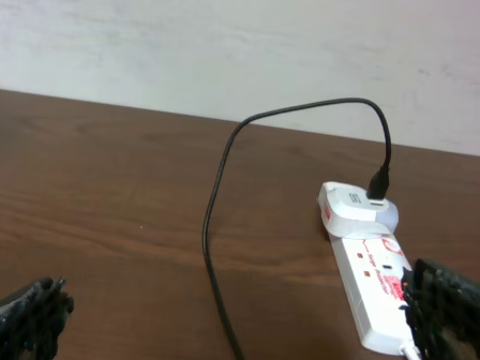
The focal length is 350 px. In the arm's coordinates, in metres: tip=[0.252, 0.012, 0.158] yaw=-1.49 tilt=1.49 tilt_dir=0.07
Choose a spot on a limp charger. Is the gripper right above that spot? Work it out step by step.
Limp charger: pixel (206, 239)
Going straight down, the gripper lands: below the image
Gap right in the image ≈ 0.001 m
Gap up in the image ≈ 0.208 m
Image right, in the arm's axes = (cos(yaw), sin(yaw)) = (cos(-1.49), sin(-1.49)) = (0.081, -0.997)
Image up, in the arm's axes = (-sin(yaw), cos(yaw)) = (0.997, 0.081)
Move = gap right * image right + gap up * image up = 0.001 * (0.081, -0.997) + 0.208 * (0.997, 0.081) = (0.207, 0.016) m
New position = tip + move = (0.252, 0.012) + (0.207, 0.016) = (0.459, 0.028) m
Length of the move = sqrt(0.207^2 + 0.016^2) = 0.208 m
Lined up (within 0.02 m)? 0.208 >= 0.02, so no
